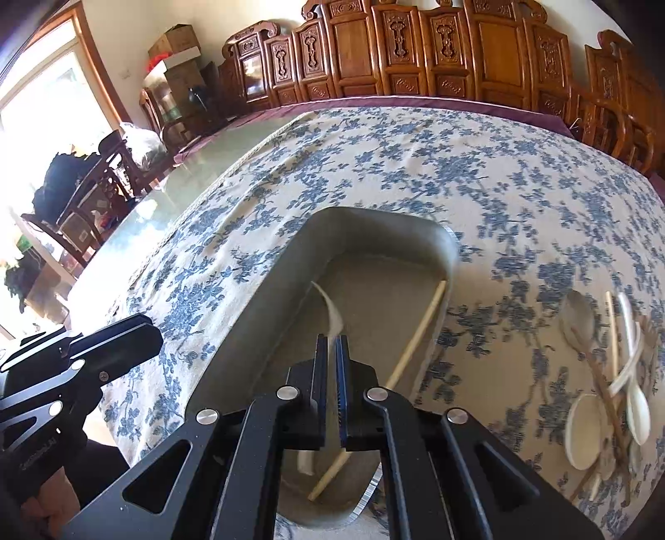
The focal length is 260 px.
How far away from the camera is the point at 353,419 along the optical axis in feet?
0.236

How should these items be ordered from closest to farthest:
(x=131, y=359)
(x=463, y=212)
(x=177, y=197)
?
(x=131, y=359) → (x=463, y=212) → (x=177, y=197)

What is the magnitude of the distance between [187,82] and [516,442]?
2.190 metres

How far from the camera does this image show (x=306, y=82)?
1117 mm

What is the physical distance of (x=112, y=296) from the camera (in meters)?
0.333

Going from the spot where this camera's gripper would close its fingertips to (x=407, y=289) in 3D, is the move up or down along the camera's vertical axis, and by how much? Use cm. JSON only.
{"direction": "up", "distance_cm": 2.9}

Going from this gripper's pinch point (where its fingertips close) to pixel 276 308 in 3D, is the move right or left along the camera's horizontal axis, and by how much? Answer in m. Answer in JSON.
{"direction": "left", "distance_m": 0.043}

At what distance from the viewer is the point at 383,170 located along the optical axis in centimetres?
32.7

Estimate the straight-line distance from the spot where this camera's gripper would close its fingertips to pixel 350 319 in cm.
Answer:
7.7

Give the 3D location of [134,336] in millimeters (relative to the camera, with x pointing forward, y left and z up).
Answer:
(95, 95, -27)

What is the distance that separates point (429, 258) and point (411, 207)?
0.315 feet

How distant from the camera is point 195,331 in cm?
23.8

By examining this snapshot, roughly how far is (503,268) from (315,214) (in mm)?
176

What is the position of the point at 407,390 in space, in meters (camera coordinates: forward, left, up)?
(0.159, -0.052, -0.076)

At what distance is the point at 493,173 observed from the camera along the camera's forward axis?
27.7cm

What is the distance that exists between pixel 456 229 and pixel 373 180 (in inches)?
5.26

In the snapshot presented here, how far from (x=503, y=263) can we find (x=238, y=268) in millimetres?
274

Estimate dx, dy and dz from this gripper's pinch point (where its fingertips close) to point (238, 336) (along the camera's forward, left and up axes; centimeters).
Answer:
(3.6, 6.5, -0.2)

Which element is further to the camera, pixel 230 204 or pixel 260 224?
pixel 230 204

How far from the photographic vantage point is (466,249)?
21.8 cm

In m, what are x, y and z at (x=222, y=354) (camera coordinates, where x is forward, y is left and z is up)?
(0.155, 0.072, -0.049)

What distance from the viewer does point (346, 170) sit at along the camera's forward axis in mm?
346

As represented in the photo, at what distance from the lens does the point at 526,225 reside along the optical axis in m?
0.214

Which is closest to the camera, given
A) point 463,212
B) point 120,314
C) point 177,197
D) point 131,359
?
point 131,359

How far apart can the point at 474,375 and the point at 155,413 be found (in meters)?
0.287

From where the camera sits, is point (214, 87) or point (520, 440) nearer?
point (520, 440)

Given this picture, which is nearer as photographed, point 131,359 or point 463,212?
point 131,359
